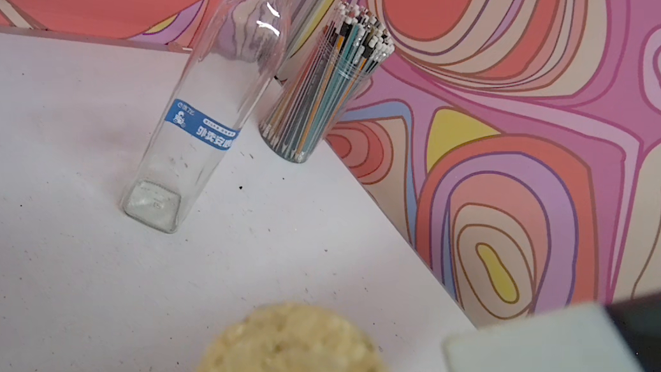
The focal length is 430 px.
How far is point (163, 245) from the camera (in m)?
0.379
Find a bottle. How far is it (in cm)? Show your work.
Pixel: (236, 57)
Edge pixels: (203, 31), (273, 72)
Span in the image = √((273 - 203)² + (72 - 31)²) = 81 px
Physical span ≈ 5.3 cm
Distance = focal length · physical span / span in the image = 430 · 5.3 / 81 = 28.1 cm
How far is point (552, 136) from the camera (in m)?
0.574
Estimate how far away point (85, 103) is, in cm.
43.4
